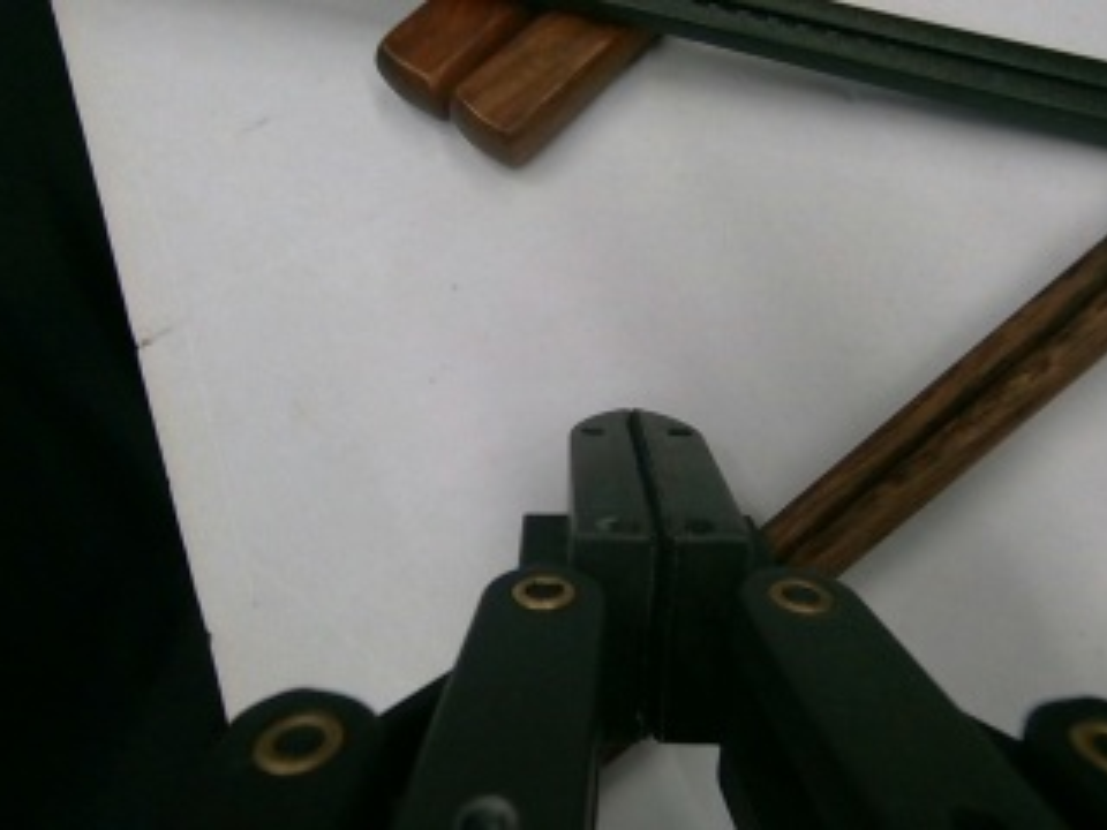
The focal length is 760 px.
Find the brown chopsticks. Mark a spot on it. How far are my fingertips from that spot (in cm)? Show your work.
Where the fingertips would meet: at (612, 459), depth ≈ 11.2 cm
Brown chopsticks: at (1029, 371), depth ≈ 10.7 cm
Ahead = object depth − fingertip depth = 10.7 − 11.2 = -0.5 cm
Right of the fingertips ≈ 6.0 cm
Down from the fingertips ≈ -1.3 cm
Straight-line distance = √(ahead² + right² + down²) = √((-0.5)² + 6.0² + (-1.3)²) = 6.2 cm
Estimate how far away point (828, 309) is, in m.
0.118
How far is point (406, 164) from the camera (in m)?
0.133
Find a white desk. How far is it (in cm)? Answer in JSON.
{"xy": [392, 347], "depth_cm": 12.2}
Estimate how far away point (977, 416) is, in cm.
10.7
